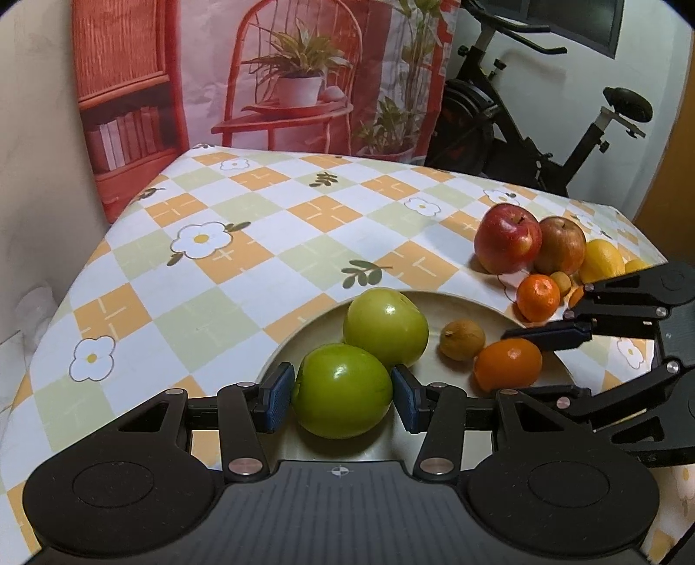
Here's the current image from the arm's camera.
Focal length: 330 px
Q1. To centre the red apple at (508, 236) in a zoomed-in view, which direction should the view window pan, right or left?
A1. right

Q2. Viewing this image upside down (turned, not mirrored), which side of the green apple at (343, 391) is the red apple at (508, 236) on, left or right?
A2. left

Q3. In image terms, which way, right or left, should the gripper shift to go from the small brown fruit at (461, 340) over to the green apple at (343, 391)?
A3. left

Q4. Suppose the red apple at (508, 236) exactly fills one box and the small brown fruit at (461, 340) exactly fills another. Which box holds the red apple at (508, 236), the smaller box or the bigger box?
A4. the bigger box

